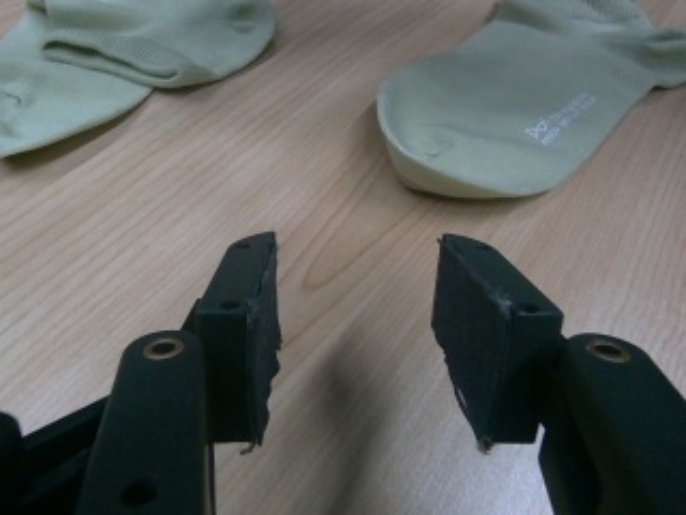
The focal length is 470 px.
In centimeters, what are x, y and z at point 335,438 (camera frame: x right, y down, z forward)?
(-0.2, 4.6, 11.7)

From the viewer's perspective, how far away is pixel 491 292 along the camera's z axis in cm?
7.9

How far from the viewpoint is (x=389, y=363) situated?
0.426 ft

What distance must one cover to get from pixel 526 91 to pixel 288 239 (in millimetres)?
128

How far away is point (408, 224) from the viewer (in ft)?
0.523

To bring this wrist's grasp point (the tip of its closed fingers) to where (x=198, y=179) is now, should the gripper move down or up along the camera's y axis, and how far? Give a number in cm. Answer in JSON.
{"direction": "up", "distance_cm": 3.5}

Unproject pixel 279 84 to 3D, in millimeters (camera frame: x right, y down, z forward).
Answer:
(-27, -74, 198)

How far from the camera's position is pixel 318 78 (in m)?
0.203

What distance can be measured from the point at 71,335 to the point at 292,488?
74 millimetres

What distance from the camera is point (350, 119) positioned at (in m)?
0.189

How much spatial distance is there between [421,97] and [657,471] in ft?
0.532

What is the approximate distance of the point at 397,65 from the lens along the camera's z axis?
21.3 cm

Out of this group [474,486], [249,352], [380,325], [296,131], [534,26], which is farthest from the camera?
[534,26]

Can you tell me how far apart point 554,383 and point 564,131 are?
0.147 m

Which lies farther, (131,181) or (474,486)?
(131,181)

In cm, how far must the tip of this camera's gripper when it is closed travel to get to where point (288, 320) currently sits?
3.0

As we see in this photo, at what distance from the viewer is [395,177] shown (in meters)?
0.172

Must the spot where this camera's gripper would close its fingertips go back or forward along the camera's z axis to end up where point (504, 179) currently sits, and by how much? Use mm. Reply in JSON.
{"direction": "forward", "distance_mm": 52}

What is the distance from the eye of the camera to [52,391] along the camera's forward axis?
116 mm

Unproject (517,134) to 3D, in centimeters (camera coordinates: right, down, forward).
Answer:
(6.8, -4.8, 18.5)

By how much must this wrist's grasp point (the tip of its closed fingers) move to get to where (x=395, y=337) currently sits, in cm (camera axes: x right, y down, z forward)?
(1.2, 1.5, 2.1)

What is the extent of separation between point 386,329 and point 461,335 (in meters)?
0.046

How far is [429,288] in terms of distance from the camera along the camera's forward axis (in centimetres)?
14.5

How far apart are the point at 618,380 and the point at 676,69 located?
0.224m

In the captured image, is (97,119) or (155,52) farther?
(155,52)

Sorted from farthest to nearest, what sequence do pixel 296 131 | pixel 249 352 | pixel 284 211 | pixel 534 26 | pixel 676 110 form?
pixel 534 26 → pixel 676 110 → pixel 296 131 → pixel 284 211 → pixel 249 352

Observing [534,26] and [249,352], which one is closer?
[249,352]
